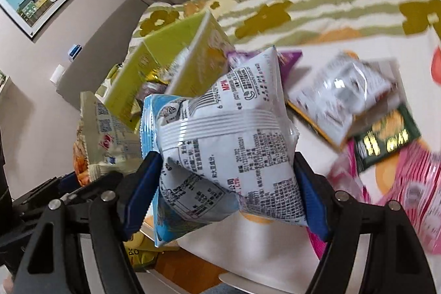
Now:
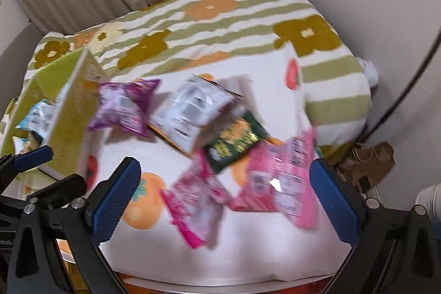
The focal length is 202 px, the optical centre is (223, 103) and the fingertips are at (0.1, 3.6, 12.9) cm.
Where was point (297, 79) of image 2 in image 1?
out of view
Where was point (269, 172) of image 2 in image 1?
[427, 184]
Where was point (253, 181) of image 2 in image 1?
[407, 192]
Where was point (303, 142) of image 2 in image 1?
out of view
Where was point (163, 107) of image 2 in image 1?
[309, 85]
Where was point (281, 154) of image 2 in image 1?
out of view
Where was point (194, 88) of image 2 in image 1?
[350, 67]
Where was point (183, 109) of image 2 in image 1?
[339, 91]
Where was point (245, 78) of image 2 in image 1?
[395, 63]
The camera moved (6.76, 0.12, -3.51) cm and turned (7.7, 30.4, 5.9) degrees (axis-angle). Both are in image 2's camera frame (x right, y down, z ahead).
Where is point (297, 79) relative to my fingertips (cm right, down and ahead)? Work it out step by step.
In image 1: out of view, so can't triangulate
Depth ~ 32.5 cm
Right of the camera ~ 12.7 cm
Down from the camera ~ -4.1 cm
From the fingertips = (right, down, depth) - fingertips = (12.7, -4.1, 32.5) - (0.1, 3.6, 12.9) = (12.6, -7.7, 19.6) cm
Between the fingers? no
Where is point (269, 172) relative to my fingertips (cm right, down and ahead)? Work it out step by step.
In image 1: (427, 184)
Lens distortion: too large to triangulate
Depth ~ 19.5 cm
Right of the camera ~ 4.8 cm
Down from the camera ~ 7.1 cm
From the fingertips = (right, down, depth) - fingertips = (4.8, 7.1, 19.5) - (0.1, 3.6, 12.9) = (4.7, 3.5, 6.6) cm
Between the fingers? no
